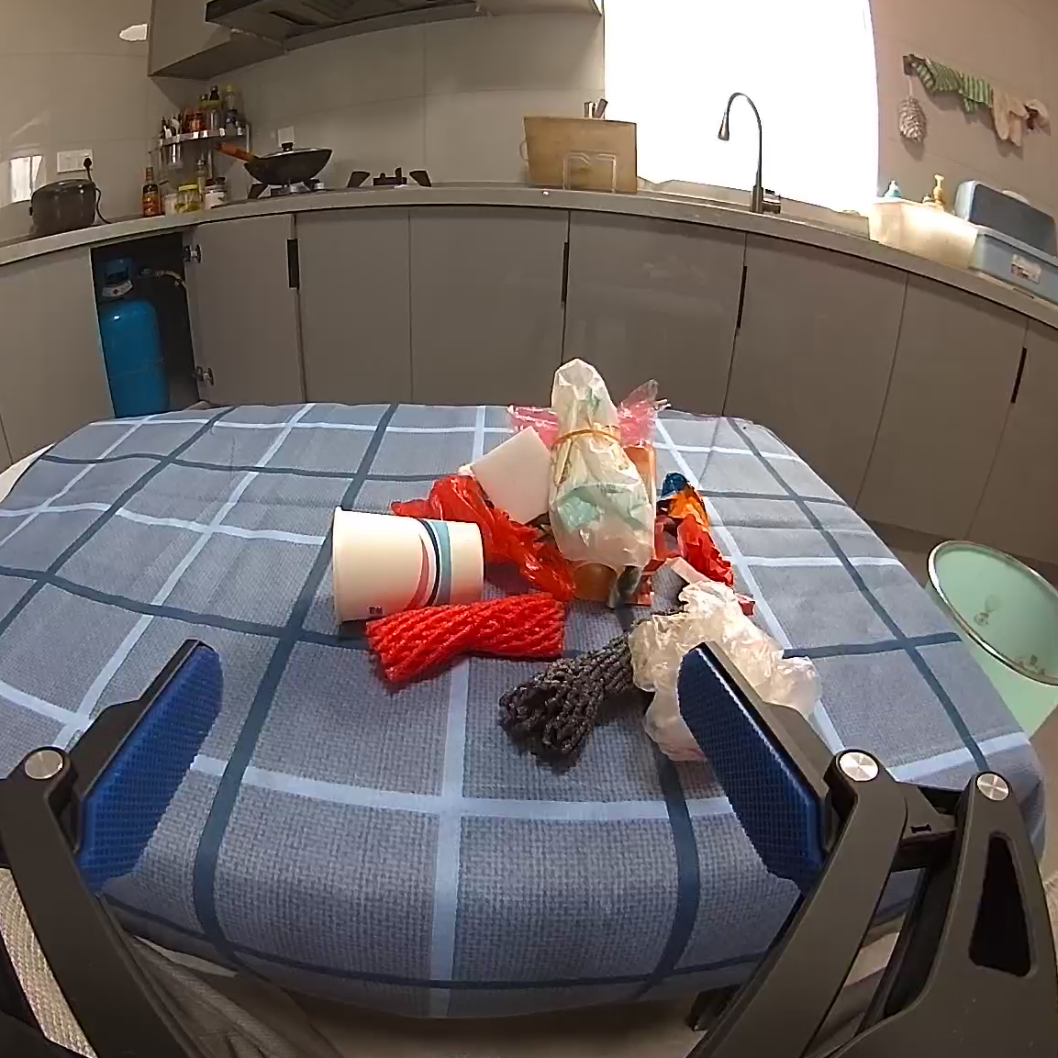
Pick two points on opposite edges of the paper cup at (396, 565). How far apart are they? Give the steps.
Physical size ≈ 8.7 cm
Edges: (332, 565), (483, 565)
Apparent size = 483 - 332 = 151 px
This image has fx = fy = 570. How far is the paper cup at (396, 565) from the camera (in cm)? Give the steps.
Depth = focal length * physical size / apparent size = 570 * 8.7 / 151 = 32.8 cm
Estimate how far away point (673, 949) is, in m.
0.17
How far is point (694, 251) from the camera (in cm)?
114.8
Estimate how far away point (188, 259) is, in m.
1.72
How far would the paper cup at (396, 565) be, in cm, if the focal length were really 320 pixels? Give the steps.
Depth = focal length * physical size / apparent size = 320 * 8.7 / 151 = 18.4 cm
